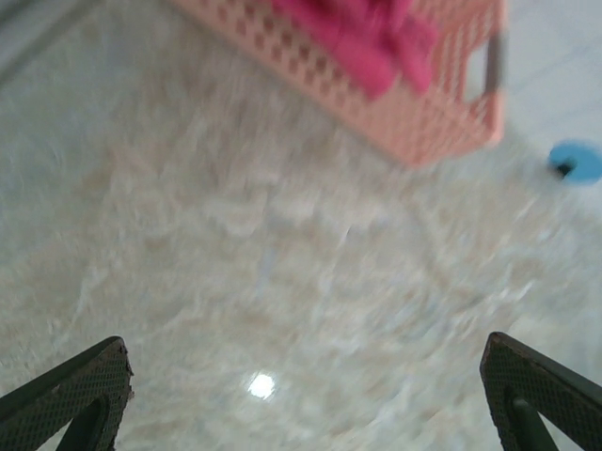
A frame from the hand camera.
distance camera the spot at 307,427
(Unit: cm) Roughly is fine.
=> 23 cm
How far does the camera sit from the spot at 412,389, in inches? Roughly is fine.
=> 11 in
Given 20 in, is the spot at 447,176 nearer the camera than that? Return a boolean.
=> true
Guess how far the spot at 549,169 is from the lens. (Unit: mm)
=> 519 mm
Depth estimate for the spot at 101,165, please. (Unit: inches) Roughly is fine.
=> 8 in
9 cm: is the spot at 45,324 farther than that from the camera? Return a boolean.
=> true
